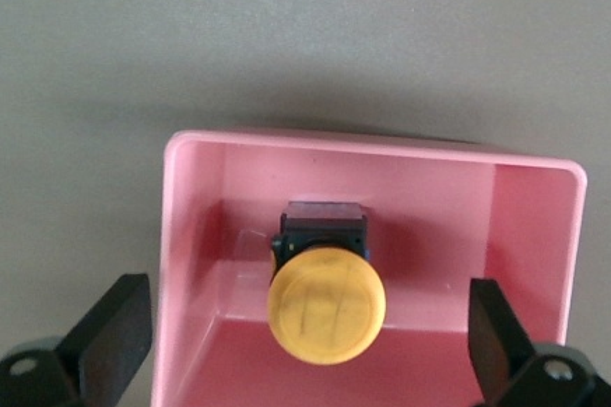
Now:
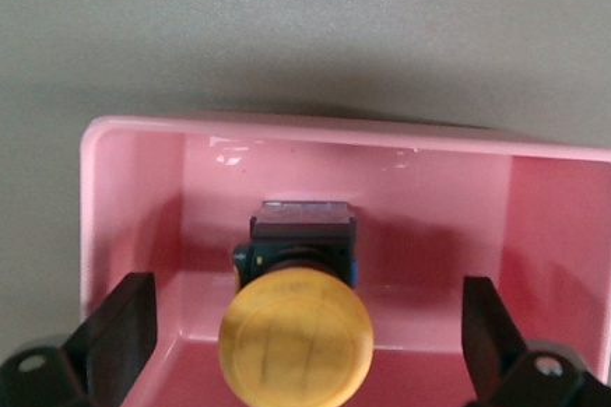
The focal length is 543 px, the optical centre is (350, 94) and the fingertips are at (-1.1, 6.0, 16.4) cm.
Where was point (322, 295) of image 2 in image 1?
[348, 267]
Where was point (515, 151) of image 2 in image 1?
[497, 160]
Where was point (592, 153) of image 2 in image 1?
[557, 162]
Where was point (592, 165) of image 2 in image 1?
[556, 172]
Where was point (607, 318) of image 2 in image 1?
[565, 294]
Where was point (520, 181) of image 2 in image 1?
[501, 185]
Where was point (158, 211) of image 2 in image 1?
[206, 210]
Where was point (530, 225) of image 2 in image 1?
[509, 222]
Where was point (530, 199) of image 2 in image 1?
[509, 200]
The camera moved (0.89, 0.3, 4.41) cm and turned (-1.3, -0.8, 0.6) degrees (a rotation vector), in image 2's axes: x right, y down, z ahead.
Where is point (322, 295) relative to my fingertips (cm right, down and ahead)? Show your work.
In image 1: (348, 267)
Lens distortion: small
With the camera's turn undone = (348, 267) rotated by (1.3, 0.8, -0.6) degrees = (357, 254)
Parallax in y = 254 - 295 = -41 px
Pixels from centre = 254 - 94 = 160 px
Depth = (focal length * move down - pixels from centre * move ahead) / parallax = (543 * 0.3 - 160 * 4.41) / (-41) = (162.9 - 705.6) / (-41) = -542.7 / (-41) = 13.2 cm
Right of the camera = (x - centre x) * depth / focal length = (322 - 350) * 13.2 / 543 = -0.7 cm
Down from the camera = (y - centre y) * depth / focal length = (295 - 94) * 13.2 / 543 = 4.9 cm
From the fingertips = (right, down, depth) - fingertips = (-0.7, 4.9, 13.2) - (-1.1, 6.0, 16.4) = (0.4, -1.1, -3.2) cm
Between the fingers? maybe
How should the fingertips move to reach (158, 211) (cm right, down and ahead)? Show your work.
In image 1: (206, 210)
Lens distortion: small
With the camera's turn undone = (206, 210) rotated by (1.3, 0.8, -0.6) degrees = (216, 198)
Parallax in x = 216 - 158 = 58 px
Pixels from centre = 216 - 350 = -134 px
Depth = (focal length * move right - pixels from centre * move ahead) / parallax = (543 * 0.89 - (-134) * 4.41) / 58 = (483.27 - (-590.94)) / 58 = 1074.21 / 58 = 18.5 cm
Right of the camera = (x - centre x) * depth / focal length = (158 - 350) * 18.5 / 543 = -6.5 cm
Down from the camera = (y - centre y) * depth / focal length = (211 - 94) * 18.5 / 543 = 4.0 cm
From the fingertips = (right, down, depth) - fingertips = (-6.5, 4.0, 18.5) - (-1.1, 6.0, 16.4) = (-5.4, -2.0, 2.1) cm
Between the fingers? no
